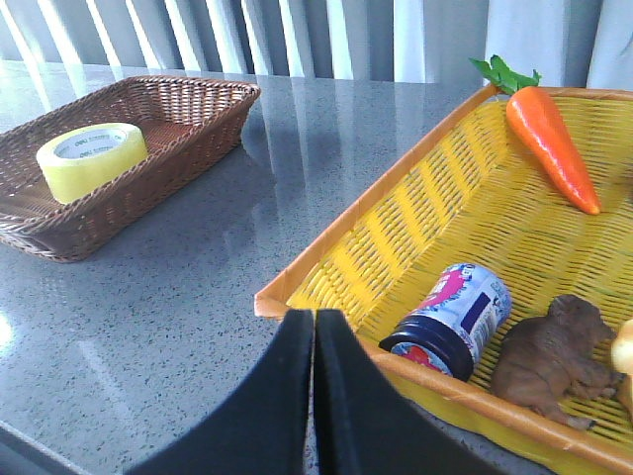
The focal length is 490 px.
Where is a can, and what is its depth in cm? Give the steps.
Pixel: (445, 335)
Edge pixels: (423, 301), (487, 342)
Apparent size = √((487 − 423)² + (342 − 301)²) = 76 px
True size ≈ 4.2 cm
Distance = focal length × true size / apparent size = 490 × 4.2 / 76 = 27.1 cm
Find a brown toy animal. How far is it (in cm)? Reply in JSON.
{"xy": [546, 363], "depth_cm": 26.8}
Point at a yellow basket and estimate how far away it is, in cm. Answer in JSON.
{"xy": [469, 197], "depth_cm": 45.7}
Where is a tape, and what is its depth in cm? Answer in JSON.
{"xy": [86, 157], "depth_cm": 51.5}
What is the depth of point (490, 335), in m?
0.29
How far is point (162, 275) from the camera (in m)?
0.44
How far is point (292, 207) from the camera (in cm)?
50.6
